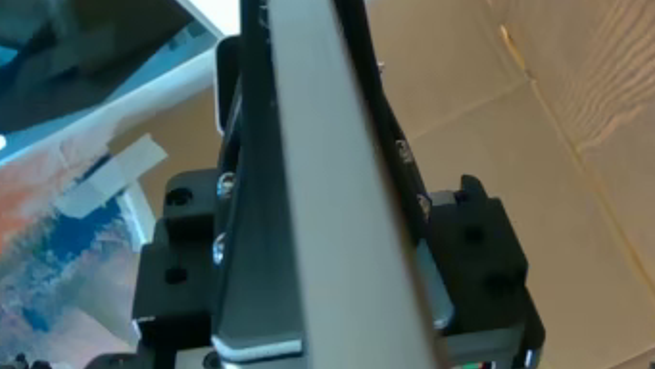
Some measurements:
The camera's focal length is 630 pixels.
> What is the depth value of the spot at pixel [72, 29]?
0.745 m
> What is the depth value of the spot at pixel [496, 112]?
0.832 m
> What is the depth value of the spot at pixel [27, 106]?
0.859 m
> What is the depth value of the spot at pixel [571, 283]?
0.810 m
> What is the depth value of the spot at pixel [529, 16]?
0.715 m
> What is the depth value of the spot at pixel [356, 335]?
0.062 m
